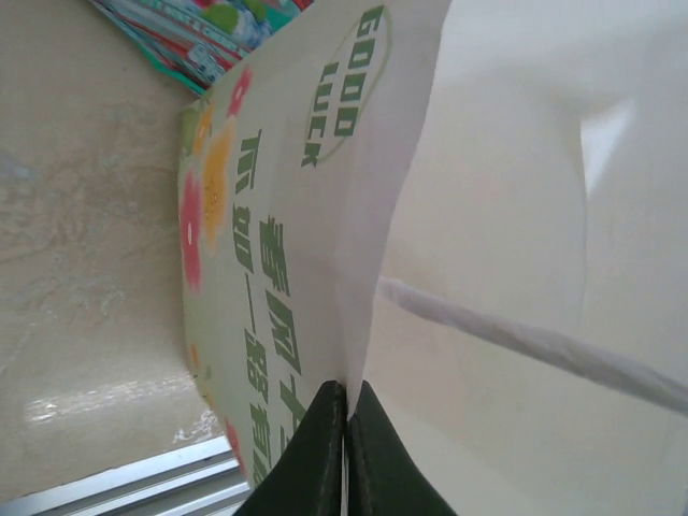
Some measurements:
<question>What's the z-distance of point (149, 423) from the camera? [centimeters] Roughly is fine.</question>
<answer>31 cm</answer>
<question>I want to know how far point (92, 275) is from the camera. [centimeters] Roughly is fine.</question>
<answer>28 cm</answer>
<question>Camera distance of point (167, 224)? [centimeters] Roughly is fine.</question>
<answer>30 cm</answer>
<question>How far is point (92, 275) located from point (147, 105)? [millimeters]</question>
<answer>122 mm</answer>
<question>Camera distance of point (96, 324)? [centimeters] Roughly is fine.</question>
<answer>29 cm</answer>
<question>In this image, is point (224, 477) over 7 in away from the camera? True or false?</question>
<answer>true</answer>
